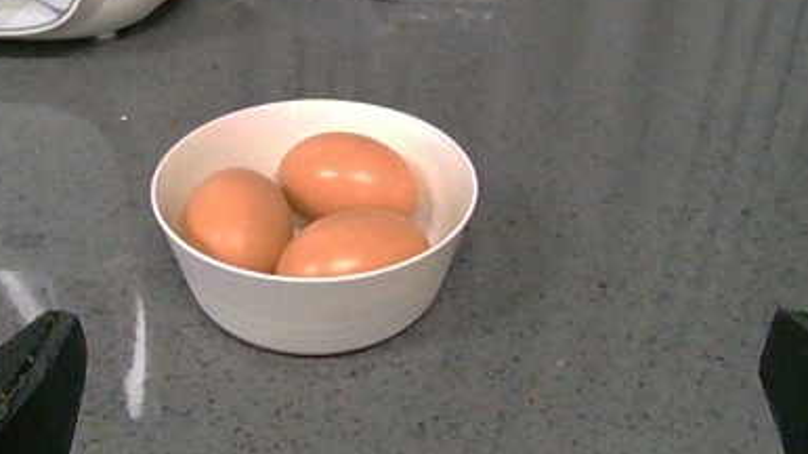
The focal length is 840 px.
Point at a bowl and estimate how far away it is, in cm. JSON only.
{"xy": [275, 314], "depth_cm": 27.5}
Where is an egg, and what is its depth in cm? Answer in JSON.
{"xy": [359, 240], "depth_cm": 28.2}
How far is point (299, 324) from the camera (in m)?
0.28
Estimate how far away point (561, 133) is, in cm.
43.5
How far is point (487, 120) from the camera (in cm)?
44.7
